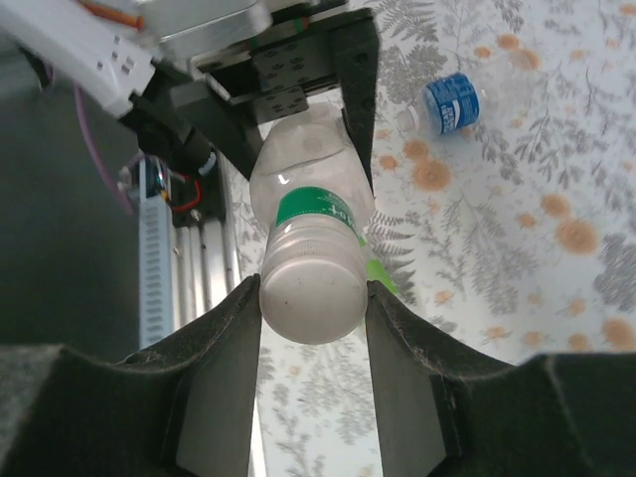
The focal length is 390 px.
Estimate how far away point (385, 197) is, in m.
0.481
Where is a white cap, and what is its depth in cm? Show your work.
Location: (314, 270)
Opposite edges: (301, 229), (324, 343)
Apparent span = sqrt((324 - 301)^2 + (343 - 229)^2) = 116 px
Real span ≈ 4.3 cm
Distance = focal length * real span / apparent span = 390 * 4.3 / 116 = 14.5 cm
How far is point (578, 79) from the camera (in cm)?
50.3
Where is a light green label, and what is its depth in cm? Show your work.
Location: (303, 201)
Opposite edges: (279, 204), (350, 210)
Apparent span = sqrt((350 - 279)^2 + (210 - 204)^2) = 71 px
Real span ≈ 3.2 cm
Distance = focal length * real span / apparent span = 390 * 3.2 / 71 = 17.6 cm
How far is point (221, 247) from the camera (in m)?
0.491
